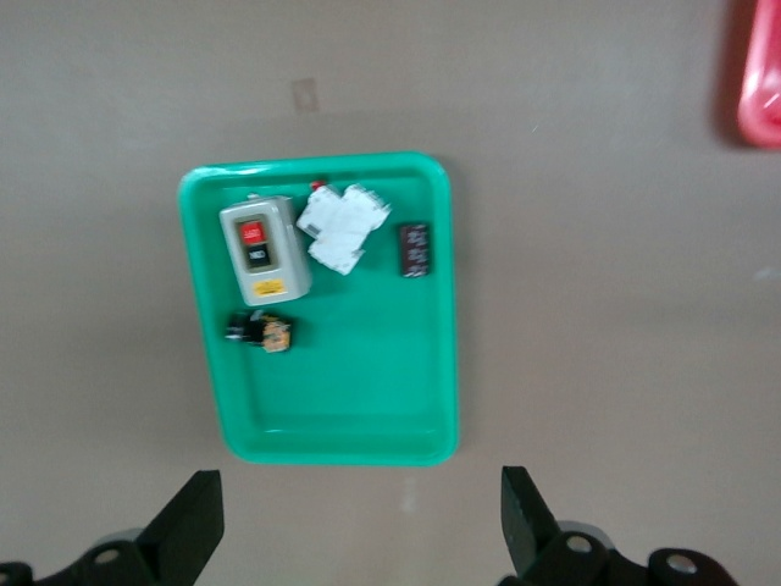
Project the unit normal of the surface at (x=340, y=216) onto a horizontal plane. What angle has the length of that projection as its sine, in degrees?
2
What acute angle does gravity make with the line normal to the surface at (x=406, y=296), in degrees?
1
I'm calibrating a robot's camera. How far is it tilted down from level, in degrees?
71
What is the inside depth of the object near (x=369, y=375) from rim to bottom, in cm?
3
